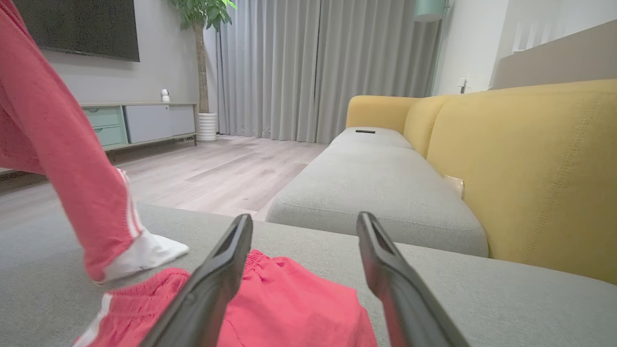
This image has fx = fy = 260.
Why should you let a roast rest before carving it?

Resting lets the juices settle back into the meat, so less runs out when it is cut.

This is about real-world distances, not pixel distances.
Distance between the spot at pixel (181, 126) and the spot at pixel (264, 158) please
No need to be exact. Spell it out.

three feet

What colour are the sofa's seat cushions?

The seat cushions are light grey.

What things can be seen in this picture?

There is a sofa, some clothing, curtains, a potted plant, a low cabinet, a wall-mounted screen and two gripper fingers.

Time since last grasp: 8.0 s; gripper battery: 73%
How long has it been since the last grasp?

It has been 8.0 s since the last grasp.

How far is it from the potted plant at pixel (200, 11) over to the TV cabinet at pixel (143, 121)? No need to be exact. Spell it out.

five feet

What's the depth to the TV cabinet at pixel (143, 121)? No need to be exact. Spell it out.

eight feet

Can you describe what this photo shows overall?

The photo shows a living room seen from just above a sofa, with two gripper fingers reaching in over some clothing. The sofa runs towards closed curtains at the far end of the room. On the left there is a low cabinet below a wall-mounted screen, with a tall potted plant nearby.

